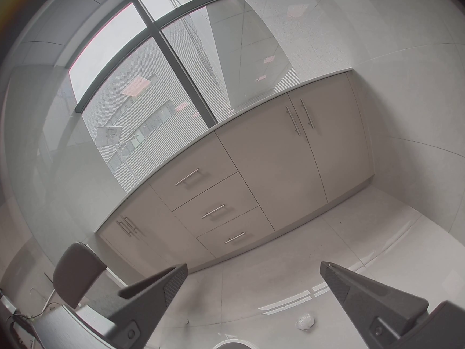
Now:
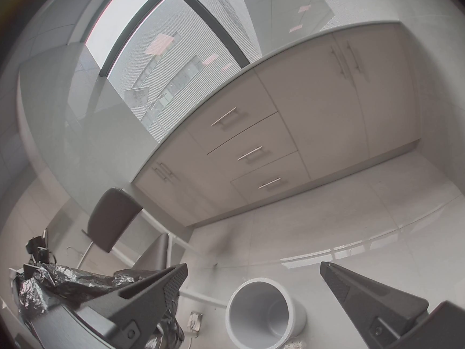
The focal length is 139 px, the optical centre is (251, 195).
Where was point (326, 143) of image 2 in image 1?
[285, 196]
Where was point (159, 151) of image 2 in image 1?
[124, 205]
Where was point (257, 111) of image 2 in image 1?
[218, 171]
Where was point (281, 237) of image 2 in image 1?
[251, 291]
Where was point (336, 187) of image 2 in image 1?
[300, 234]
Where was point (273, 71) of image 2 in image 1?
[233, 134]
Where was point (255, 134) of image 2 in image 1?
[218, 193]
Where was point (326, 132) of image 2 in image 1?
[284, 187]
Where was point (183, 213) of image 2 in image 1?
[149, 268]
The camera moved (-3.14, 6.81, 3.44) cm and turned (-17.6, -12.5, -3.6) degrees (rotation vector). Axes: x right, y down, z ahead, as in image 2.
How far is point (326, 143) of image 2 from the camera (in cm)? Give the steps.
Match in image 1: (285, 196)
Lens distortion: too large to triangulate
Depth by eye ≈ 62.5 cm
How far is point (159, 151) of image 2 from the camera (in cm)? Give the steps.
Match in image 1: (124, 205)
Lens distortion: too large to triangulate
Depth by eye ≈ 76.9 cm
